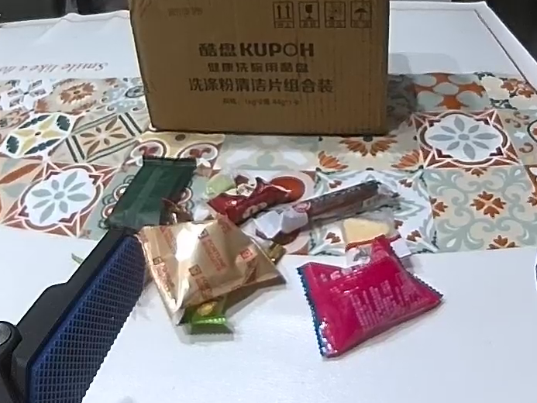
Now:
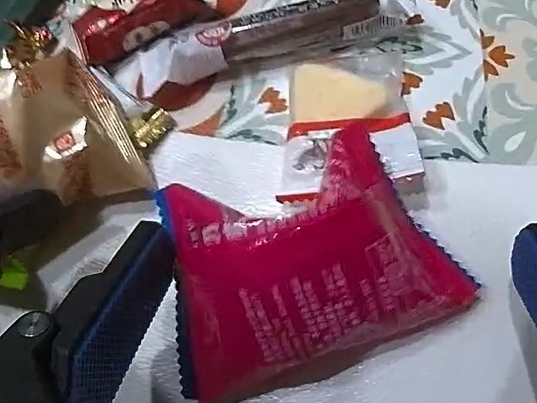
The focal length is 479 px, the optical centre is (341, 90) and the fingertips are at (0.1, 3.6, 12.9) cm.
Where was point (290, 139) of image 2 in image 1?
[347, 251]
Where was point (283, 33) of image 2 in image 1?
[334, 205]
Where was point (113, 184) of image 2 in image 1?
[266, 275]
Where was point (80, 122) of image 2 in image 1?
[251, 245]
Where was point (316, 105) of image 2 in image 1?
[356, 235]
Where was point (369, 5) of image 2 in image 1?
[373, 189]
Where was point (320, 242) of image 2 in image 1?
[378, 272]
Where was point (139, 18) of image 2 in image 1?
[253, 200]
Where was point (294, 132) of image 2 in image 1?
[349, 247]
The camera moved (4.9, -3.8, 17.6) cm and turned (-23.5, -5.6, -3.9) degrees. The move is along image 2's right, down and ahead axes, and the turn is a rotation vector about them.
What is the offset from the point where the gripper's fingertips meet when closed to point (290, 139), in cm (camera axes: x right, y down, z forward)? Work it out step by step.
Same point in image 1: (347, 251)
Lens distortion: small
Corrected for the turn = (347, 251) rotated by (23.5, 5.6, 3.9) degrees = (389, 51)
Shift in x = 389 − 290 = 99 px
Pixels from centre = 389 − 341 = 48 px
Depth = (focal length × move right − pixels from centre × move ahead) ÷ shift = (479 × 4.9 − 48 × 17.6) ÷ 99 = (2347.1 − 844.8) ÷ 99 = 1502.3 ÷ 99 = 15.2 cm
Right of the camera = (x − centre x) × depth ÷ focal length = (290 − 341) × 15.2 ÷ 479 = -1.6 cm
Down from the camera = (y − centre y) × depth ÷ focal length = (139 − 90) × 15.2 ÷ 479 = 1.6 cm
From the fingertips = (right, down, depth) − fingertips = (-1.6, 1.6, 15.2) − (0.1, 3.6, 12.9) = (-1.7, -2.0, 2.3) cm
Would the fingertips close on that exact spot? no
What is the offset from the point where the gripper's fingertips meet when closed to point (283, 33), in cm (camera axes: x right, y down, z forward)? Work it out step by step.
Same point in image 1: (334, 205)
Lens distortion: small
Corrected for the turn = (334, 205) rotated by (23.5, 5.6, 3.9) degrees = (380, 6)
Shift in x = 380 − 283 = 97 px
Pixels from centre = 380 − 341 = 39 px
Depth = (focal length × move right − pixels from centre × move ahead) ÷ shift = (479 × 4.9 − 39 × 17.6) ÷ 97 = (2347.1 − 686.4) ÷ 97 = 1660.7 ÷ 97 = 17.1 cm
Right of the camera = (x − centre x) × depth ÷ focal length = (283 − 341) × 17.1 ÷ 479 = -2.1 cm
Down from the camera = (y − centre y) × depth ÷ focal length = (33 − 90) × 17.1 ÷ 479 = -2.0 cm
From the fingertips = (right, down, depth) − fingertips = (-2.1, -2.0, 17.1) − (0.1, 3.6, 12.9) = (-2.2, -5.6, 4.2) cm
Would the fingertips close on that exact spot? no
